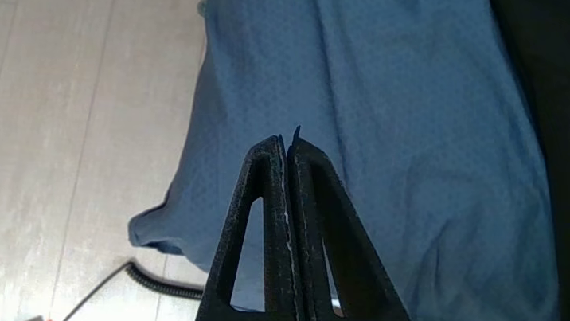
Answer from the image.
the spot at pixel (x=343, y=64) camera distance: 45.8 cm
point-to-point distance the spot at pixel (x=343, y=64)–the spot at pixel (x=334, y=3): 5.7 cm
the spot at pixel (x=544, y=305) distance from the spot at pixel (x=435, y=100): 21.8 cm
